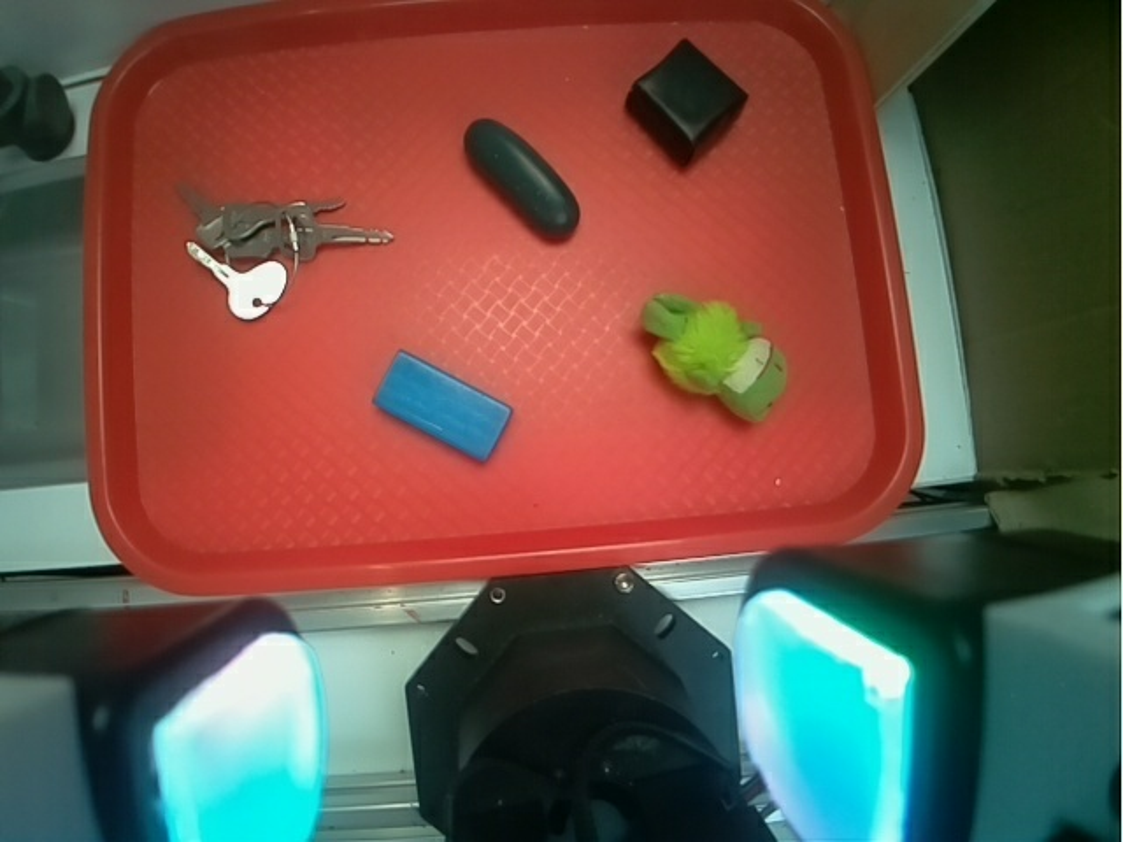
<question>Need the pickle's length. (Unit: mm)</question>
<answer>76</answer>
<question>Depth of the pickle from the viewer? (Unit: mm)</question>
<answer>289</answer>
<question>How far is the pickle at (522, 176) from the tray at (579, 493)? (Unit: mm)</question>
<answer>163</answer>
